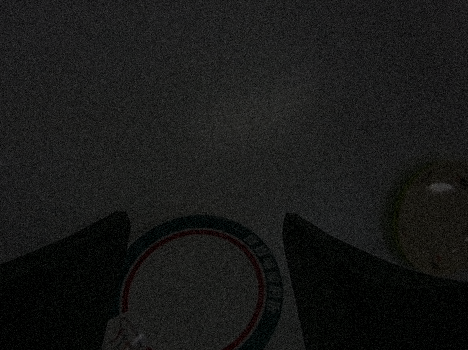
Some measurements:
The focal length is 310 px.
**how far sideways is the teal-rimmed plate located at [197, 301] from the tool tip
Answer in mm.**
left: 14

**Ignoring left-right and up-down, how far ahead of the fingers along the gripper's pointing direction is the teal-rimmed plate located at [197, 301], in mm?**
28

